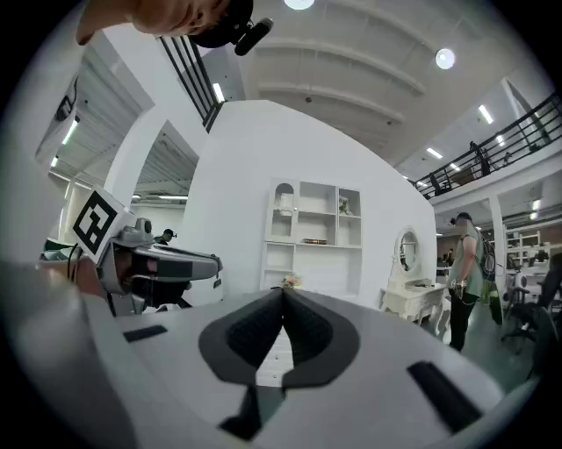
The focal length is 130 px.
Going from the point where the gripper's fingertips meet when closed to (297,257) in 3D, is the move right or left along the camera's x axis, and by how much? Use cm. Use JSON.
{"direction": "right", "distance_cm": 15.7}

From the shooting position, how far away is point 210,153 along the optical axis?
1.649m

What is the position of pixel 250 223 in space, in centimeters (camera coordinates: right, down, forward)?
(-37.8, -1.5, 148.5)

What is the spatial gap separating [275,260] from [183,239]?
3.830ft

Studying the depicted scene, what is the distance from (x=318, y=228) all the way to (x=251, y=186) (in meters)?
0.952

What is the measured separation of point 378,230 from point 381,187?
26.23 inches

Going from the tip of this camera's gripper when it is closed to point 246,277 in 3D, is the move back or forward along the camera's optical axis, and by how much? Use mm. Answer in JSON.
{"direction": "forward", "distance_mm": 1266}

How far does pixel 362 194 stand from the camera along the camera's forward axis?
135.7 cm

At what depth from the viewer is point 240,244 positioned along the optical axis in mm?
1436

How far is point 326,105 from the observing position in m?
3.473

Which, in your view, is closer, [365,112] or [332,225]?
[332,225]

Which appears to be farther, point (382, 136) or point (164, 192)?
point (382, 136)

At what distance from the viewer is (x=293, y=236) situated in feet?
4.054

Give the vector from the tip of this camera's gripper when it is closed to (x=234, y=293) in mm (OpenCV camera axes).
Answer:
(-548, 716, 1224)

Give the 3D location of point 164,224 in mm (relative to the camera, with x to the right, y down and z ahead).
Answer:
(-3614, -14, 3225)

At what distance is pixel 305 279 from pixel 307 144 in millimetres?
1804

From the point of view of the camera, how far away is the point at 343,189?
1.349 m

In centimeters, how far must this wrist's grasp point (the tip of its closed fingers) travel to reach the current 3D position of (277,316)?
2.4

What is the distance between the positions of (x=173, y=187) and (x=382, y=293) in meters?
4.934

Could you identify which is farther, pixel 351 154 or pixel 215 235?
pixel 351 154

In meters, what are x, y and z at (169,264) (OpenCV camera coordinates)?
(-0.127, 0.044, 0.116)

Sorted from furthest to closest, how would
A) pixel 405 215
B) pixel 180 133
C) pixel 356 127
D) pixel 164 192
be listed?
pixel 356 127
pixel 164 192
pixel 405 215
pixel 180 133

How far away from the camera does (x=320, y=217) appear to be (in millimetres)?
1503

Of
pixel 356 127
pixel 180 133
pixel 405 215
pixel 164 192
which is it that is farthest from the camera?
pixel 356 127

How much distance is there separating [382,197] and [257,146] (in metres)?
1.927

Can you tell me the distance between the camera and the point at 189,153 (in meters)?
1.560

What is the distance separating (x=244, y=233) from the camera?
146.1 cm
